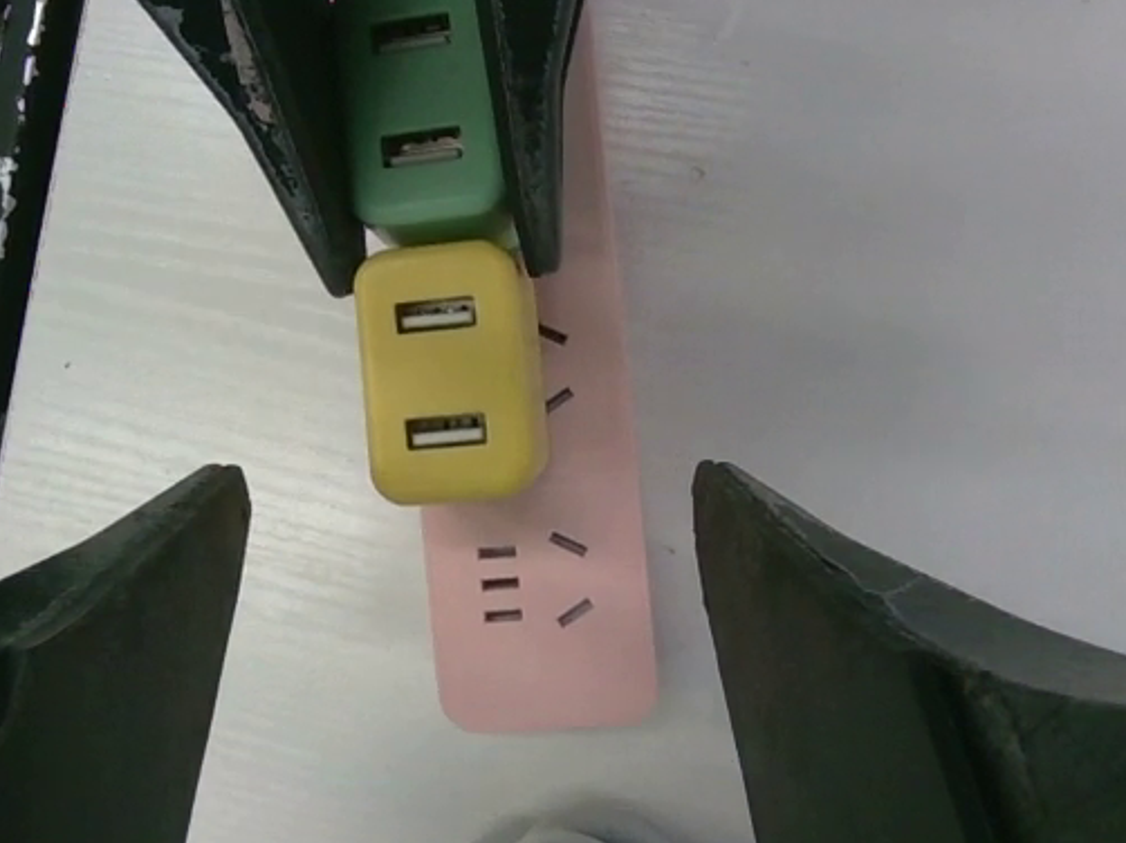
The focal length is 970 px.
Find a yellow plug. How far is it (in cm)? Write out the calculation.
Pixel: (442, 294)
Edges: (440, 245), (463, 500)
Size in pixels = sqrt((463 - 440)^2 + (500 - 245)^2) = 256 px
Actual size: about 3.9 cm
Depth = focal length * actual size / size in pixels = 970 * 3.9 / 256 = 14.8 cm
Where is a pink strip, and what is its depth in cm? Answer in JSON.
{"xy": [548, 669], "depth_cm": 19.7}
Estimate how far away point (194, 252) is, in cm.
23.0
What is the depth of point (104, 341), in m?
0.232
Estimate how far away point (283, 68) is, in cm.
12.3
